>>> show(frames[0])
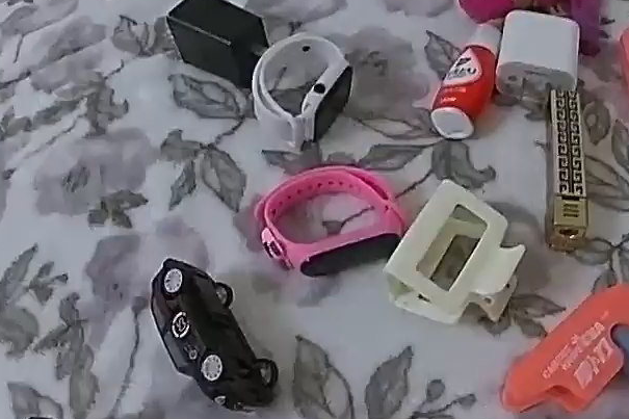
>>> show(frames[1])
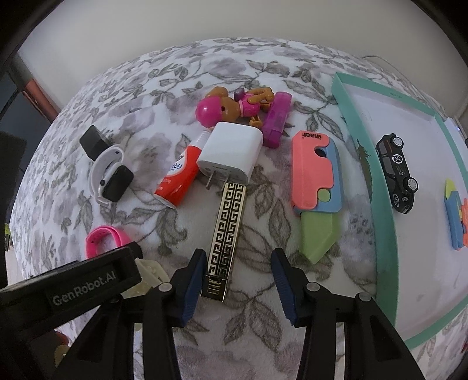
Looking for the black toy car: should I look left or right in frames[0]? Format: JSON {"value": "left"}
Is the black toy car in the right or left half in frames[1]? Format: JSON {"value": "right"}
